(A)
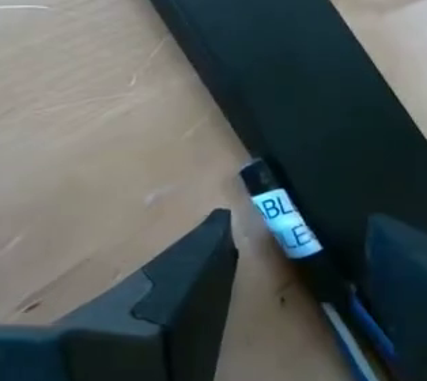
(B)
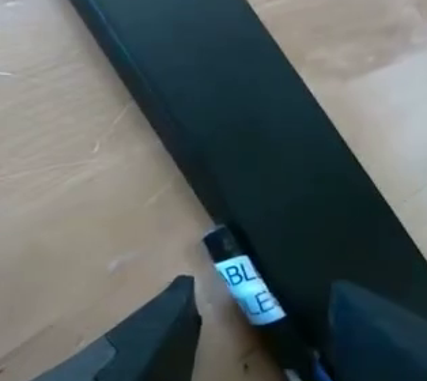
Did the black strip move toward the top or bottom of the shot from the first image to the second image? Bottom
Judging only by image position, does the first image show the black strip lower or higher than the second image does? Higher
